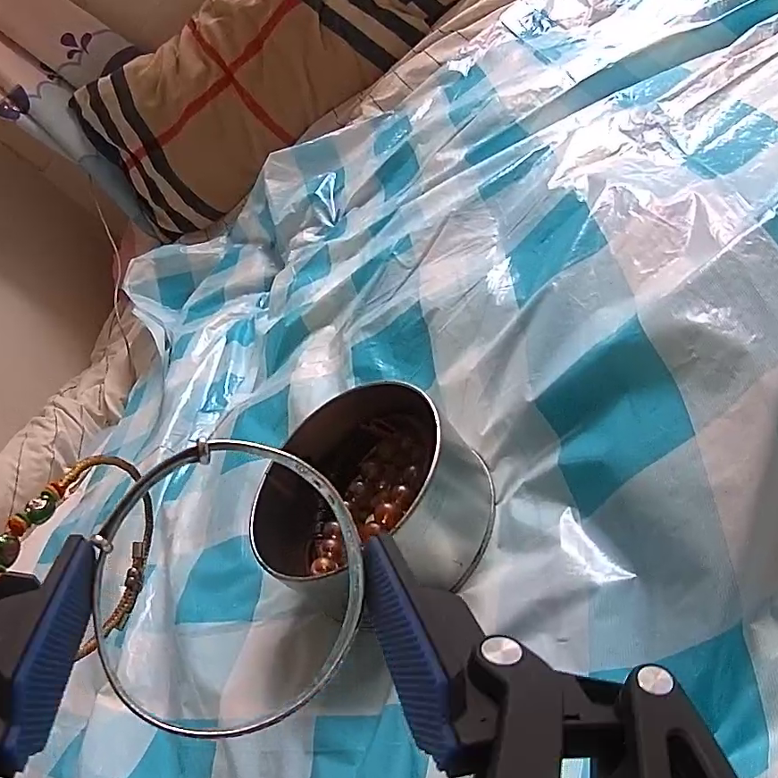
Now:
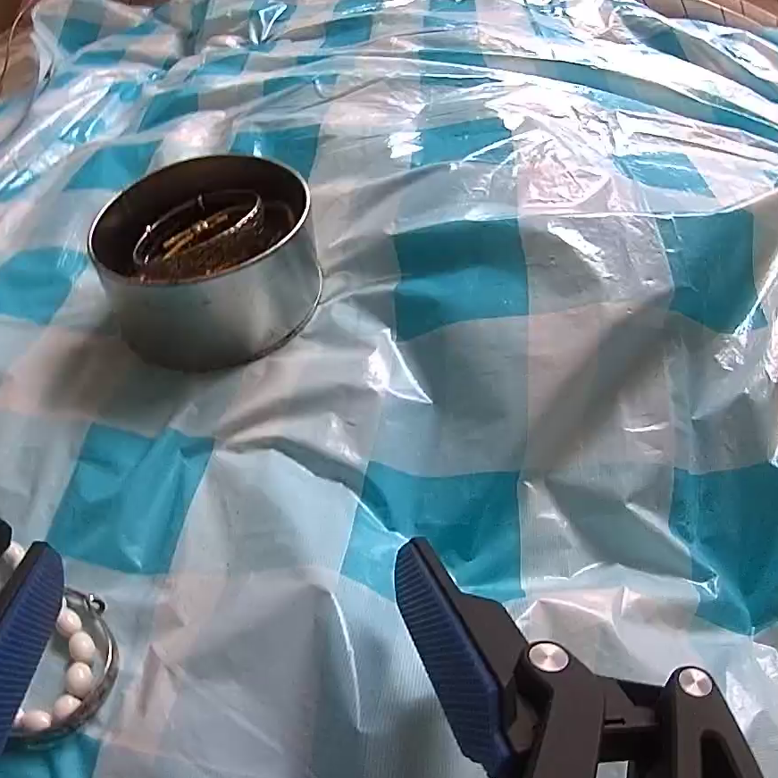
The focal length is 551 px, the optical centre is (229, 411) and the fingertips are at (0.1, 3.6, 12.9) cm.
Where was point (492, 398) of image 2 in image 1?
[690, 552]
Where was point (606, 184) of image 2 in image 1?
[697, 206]
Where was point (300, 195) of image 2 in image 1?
[427, 410]
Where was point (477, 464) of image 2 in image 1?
[696, 634]
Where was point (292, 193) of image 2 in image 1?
[421, 410]
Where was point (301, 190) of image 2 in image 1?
[426, 405]
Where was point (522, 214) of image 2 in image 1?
[642, 308]
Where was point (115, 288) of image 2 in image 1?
[295, 582]
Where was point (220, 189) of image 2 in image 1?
[358, 426]
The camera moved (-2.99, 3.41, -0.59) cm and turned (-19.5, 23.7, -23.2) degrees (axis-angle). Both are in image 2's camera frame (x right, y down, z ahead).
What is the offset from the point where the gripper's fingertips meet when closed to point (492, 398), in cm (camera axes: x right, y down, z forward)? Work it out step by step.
Same point in image 1: (690, 552)
Lens distortion: too large to triangulate
Estimated depth ≈ 16.2 cm
Right of the camera ≈ 8.4 cm
Down from the camera ≈ -0.4 cm
Offset = (right, down, depth) - fingertips = (8.4, -0.4, 16.2) - (0.1, 3.6, 12.9) = (8.3, -4.0, 3.3) cm
Between the fingers? no
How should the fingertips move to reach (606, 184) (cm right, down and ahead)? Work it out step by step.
Same point in image 1: (697, 206)
Lens distortion: too large to triangulate
Estimated depth ≈ 18.8 cm
Right of the camera ≈ 16.9 cm
Down from the camera ≈ -10.2 cm
Offset = (right, down, depth) - fingertips = (16.9, -10.2, 18.8) - (0.1, 3.6, 12.9) = (16.8, -13.8, 5.9) cm
Between the fingers? no
